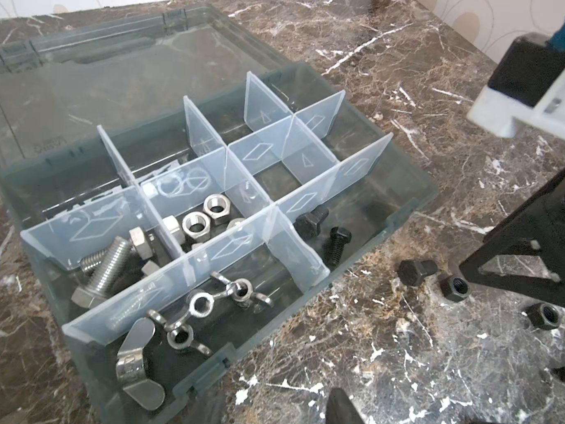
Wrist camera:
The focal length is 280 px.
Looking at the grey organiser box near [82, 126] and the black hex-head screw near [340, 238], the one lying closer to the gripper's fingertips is the black hex-head screw.
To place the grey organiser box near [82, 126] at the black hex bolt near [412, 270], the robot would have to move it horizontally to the right in the image.
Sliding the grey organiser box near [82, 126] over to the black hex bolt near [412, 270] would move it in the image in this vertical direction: down.
